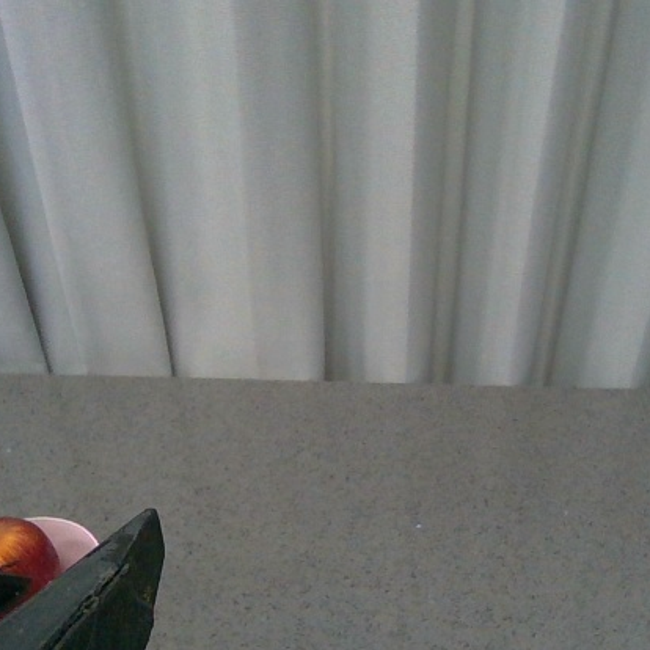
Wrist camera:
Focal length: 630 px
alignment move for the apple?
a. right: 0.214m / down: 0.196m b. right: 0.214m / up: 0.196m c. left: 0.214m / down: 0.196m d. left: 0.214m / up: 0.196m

c. left: 0.214m / down: 0.196m

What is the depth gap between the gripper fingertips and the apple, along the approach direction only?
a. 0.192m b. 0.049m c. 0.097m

a. 0.192m

